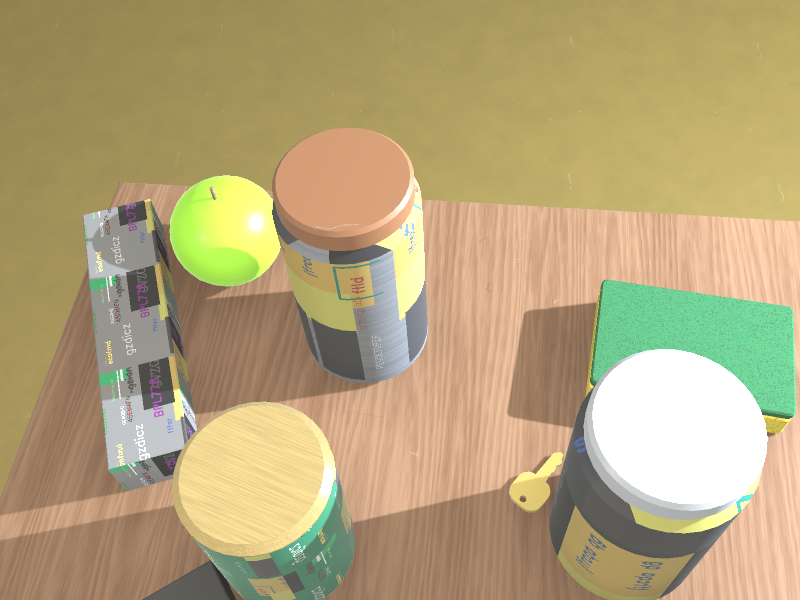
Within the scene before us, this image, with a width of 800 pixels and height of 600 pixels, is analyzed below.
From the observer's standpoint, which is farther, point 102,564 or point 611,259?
point 611,259

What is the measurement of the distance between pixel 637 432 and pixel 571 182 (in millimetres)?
1304

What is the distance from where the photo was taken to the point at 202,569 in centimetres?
44.2

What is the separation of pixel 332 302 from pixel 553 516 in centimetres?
16.2

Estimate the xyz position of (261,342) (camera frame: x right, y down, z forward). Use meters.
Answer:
(-0.089, 0.027, 0.556)

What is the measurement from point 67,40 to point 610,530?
6.102 ft

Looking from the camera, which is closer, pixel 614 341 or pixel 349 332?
pixel 349 332

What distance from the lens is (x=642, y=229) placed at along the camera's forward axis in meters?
0.59

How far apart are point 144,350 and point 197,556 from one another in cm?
12.4

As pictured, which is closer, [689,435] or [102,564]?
[689,435]

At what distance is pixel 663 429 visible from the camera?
357 mm

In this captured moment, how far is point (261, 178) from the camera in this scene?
1.66m

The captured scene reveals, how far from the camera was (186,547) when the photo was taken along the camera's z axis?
486mm

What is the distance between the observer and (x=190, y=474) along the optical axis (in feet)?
1.28

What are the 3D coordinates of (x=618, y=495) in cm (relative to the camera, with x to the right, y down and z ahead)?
(9.0, 8.0, 35.6)

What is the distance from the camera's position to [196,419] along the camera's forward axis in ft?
1.73

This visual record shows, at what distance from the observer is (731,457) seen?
34.9 centimetres
